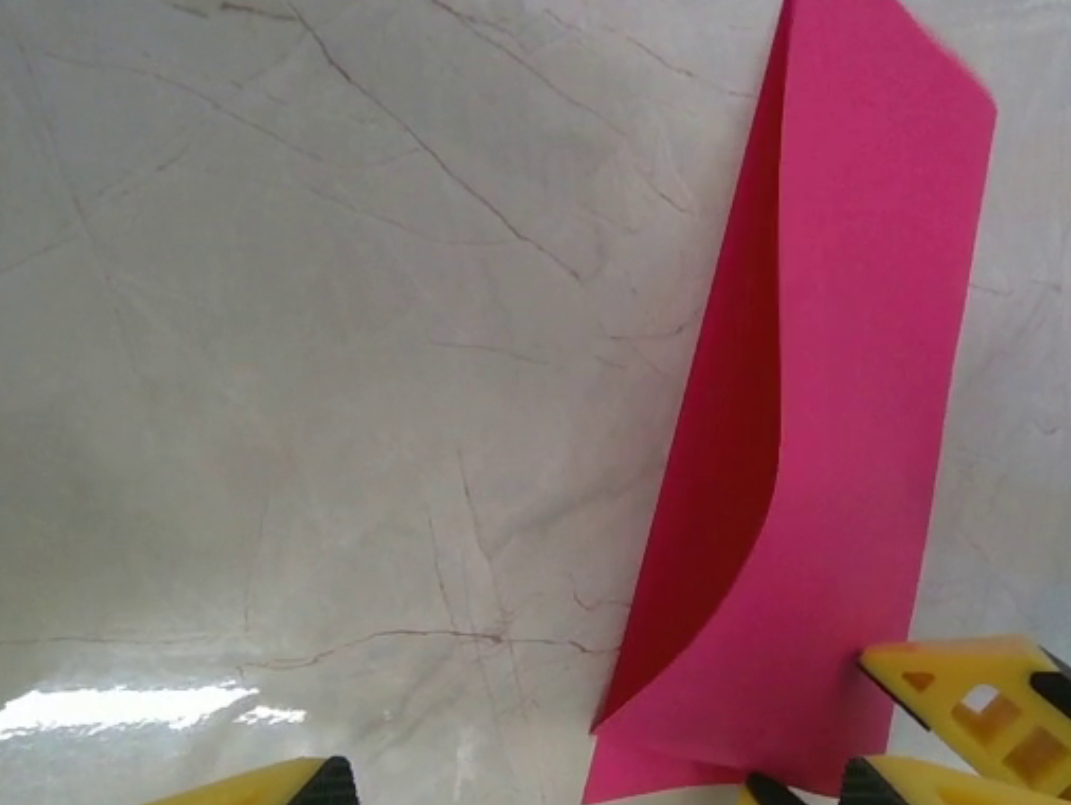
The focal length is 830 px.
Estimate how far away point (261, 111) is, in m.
0.109
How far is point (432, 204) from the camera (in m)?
0.127
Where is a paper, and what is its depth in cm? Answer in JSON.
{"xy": [845, 397], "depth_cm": 19.7}
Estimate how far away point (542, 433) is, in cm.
15.1
